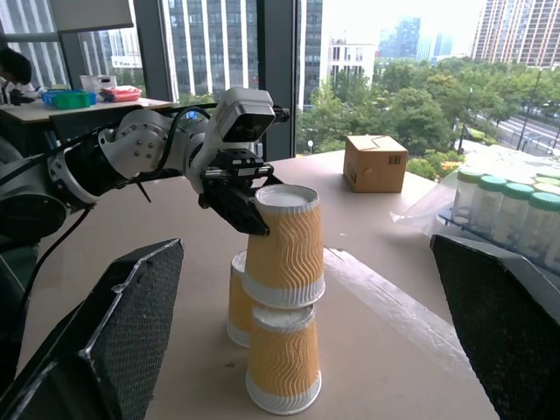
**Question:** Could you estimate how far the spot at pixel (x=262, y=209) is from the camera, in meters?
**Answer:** roughly 0.261m

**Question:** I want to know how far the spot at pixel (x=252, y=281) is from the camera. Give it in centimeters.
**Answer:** roughly 28.0cm

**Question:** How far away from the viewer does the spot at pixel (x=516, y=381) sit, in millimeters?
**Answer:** roughly 66mm

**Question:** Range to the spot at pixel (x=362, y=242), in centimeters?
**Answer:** roughly 53.4cm

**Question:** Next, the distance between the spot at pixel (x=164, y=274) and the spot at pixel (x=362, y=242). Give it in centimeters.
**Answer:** roughly 47.7cm

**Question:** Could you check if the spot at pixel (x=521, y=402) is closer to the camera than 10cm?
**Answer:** yes

